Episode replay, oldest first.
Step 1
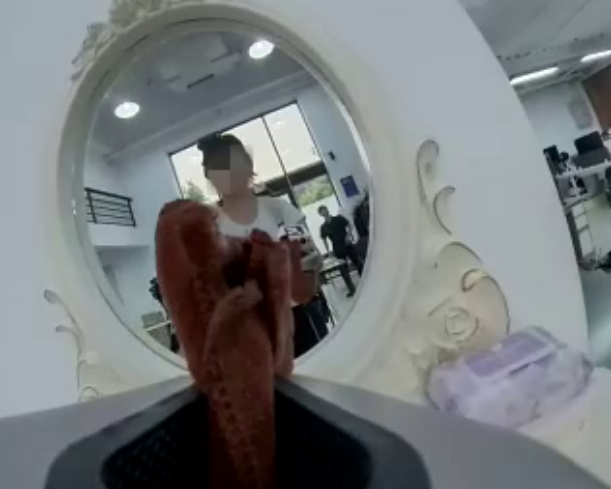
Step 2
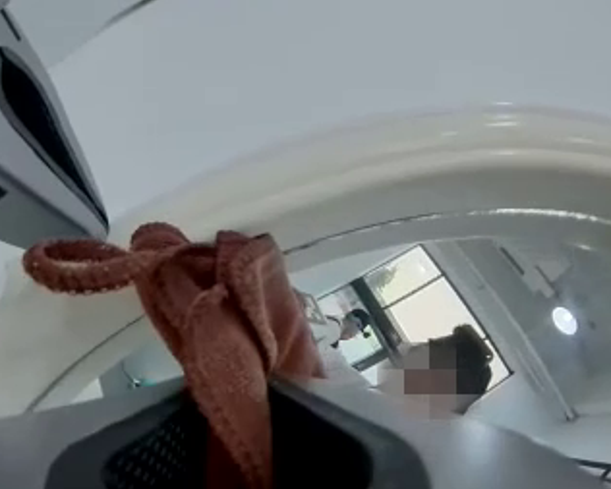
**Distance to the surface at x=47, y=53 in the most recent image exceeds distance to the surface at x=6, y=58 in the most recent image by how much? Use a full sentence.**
Taking the surface at x=6, y=58 in the most recent image as the reference, the surface at x=47, y=53 in the most recent image is farther away by 47.9 centimetres.

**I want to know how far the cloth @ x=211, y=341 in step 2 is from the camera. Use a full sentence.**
In camera coordinates, the cloth @ x=211, y=341 in step 2 has a depth of 8.6 centimetres.

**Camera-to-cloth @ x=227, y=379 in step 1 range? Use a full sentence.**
The camera sees the cloth @ x=227, y=379 in step 1 at a depth of 8.8 centimetres.

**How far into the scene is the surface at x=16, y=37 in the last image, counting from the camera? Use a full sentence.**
Relative to the camera, the surface at x=16, y=37 in the last image sits at a depth of 6.6 centimetres.

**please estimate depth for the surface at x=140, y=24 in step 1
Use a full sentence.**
The distance between the camera and the surface at x=140, y=24 in step 1 comes out to 33.9 centimetres.

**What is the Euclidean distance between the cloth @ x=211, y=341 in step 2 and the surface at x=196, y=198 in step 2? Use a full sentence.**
The segment joining the cloth @ x=211, y=341 in step 2 and the surface at x=196, y=198 in step 2 has a length of 8.0 centimetres.

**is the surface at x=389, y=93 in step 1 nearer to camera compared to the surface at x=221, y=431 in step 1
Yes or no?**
no

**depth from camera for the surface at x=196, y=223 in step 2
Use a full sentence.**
The camera sees the surface at x=196, y=223 in step 2 at a depth of 13.1 centimetres.

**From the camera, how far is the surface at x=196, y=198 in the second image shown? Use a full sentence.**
Seen from the camera, the surface at x=196, y=198 in the second image shown lies at a depth of 13.9 centimetres.

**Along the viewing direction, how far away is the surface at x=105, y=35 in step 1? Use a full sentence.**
The estimated depth of the surface at x=105, y=35 in step 1 from the camera is 32.8 centimetres.

